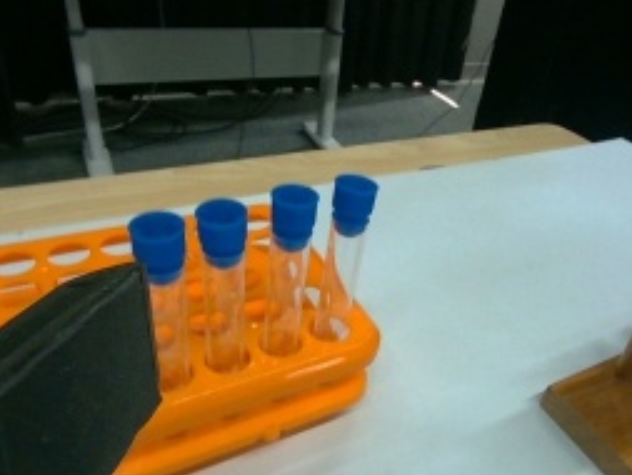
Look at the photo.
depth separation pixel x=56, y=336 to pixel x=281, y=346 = 15.2 cm.
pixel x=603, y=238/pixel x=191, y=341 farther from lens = Pixel x=603, y=238.
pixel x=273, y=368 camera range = 21.3 cm.
